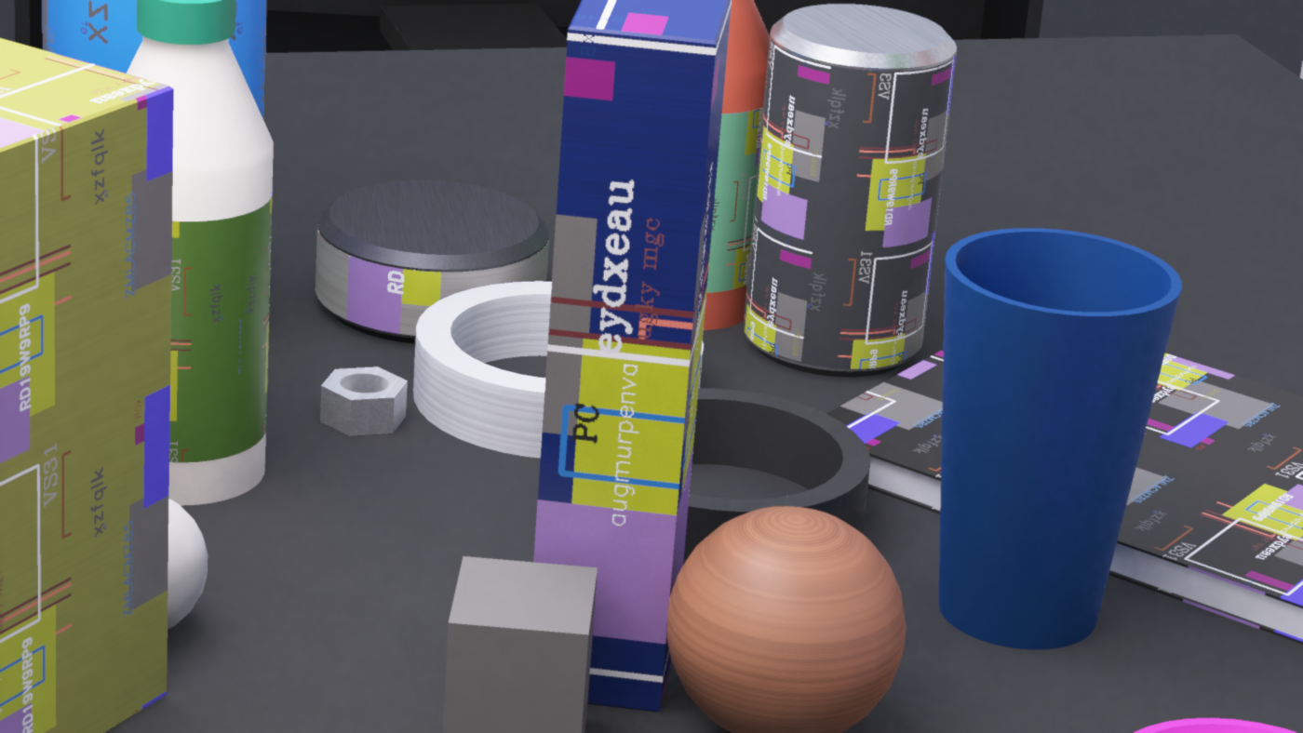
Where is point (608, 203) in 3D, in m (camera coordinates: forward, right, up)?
(0.822, -0.012, 0.043)

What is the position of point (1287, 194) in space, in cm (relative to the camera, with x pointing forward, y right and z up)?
(133.2, 27.4, 7.4)

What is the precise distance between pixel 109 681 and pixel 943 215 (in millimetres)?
532

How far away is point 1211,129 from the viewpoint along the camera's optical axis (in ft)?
4.617

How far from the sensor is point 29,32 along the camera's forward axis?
229.7cm

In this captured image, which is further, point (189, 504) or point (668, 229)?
point (189, 504)

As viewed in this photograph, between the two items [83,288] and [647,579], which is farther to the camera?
[647,579]

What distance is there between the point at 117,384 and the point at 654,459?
148mm

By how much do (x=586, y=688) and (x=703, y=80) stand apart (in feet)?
0.564

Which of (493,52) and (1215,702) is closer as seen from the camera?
(1215,702)

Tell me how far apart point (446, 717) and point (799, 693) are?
0.312ft

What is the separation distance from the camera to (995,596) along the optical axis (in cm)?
92.7

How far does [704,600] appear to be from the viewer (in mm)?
842

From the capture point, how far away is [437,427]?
1.049m

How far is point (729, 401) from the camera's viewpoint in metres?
1.028

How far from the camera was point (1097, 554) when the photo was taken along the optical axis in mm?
925

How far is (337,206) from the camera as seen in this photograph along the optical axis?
113.6cm
